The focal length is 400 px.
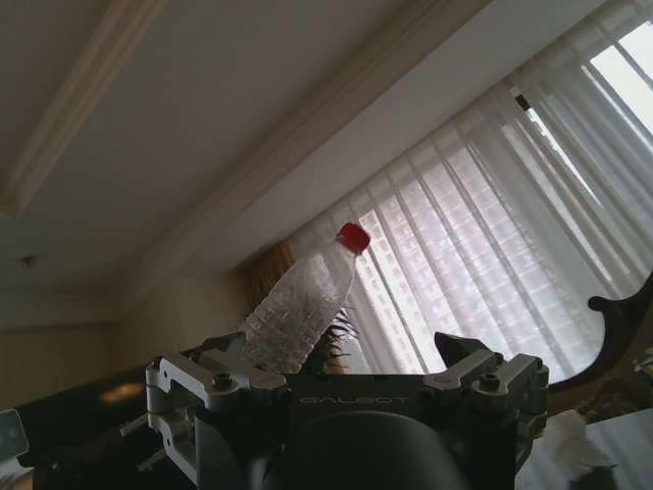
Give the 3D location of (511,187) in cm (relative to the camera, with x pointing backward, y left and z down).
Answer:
(-242.6, -115.2, -37.2)

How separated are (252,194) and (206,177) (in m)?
0.304

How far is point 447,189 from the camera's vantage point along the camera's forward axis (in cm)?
265.3

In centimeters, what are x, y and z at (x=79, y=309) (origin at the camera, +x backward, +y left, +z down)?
(-304.9, 187.3, 47.4)

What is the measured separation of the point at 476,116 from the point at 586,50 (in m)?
0.660

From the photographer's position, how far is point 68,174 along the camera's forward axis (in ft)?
6.407

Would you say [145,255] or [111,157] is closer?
[111,157]

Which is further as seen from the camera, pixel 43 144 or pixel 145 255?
pixel 145 255

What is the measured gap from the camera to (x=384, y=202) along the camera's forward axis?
2915 millimetres

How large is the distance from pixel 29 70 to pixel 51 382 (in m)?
2.209

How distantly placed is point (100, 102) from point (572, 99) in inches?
97.32

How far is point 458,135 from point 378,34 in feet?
3.201

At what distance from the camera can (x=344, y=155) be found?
2.421m

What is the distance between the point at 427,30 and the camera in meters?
1.855

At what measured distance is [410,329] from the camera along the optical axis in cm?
271.1

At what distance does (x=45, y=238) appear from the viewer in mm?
2331

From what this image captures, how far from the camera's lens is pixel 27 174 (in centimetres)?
194.6

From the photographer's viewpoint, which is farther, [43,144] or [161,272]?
[161,272]

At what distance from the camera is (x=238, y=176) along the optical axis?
249.7cm

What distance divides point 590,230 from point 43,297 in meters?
3.609

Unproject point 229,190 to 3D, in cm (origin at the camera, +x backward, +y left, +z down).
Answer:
(-255.1, 59.7, -37.0)
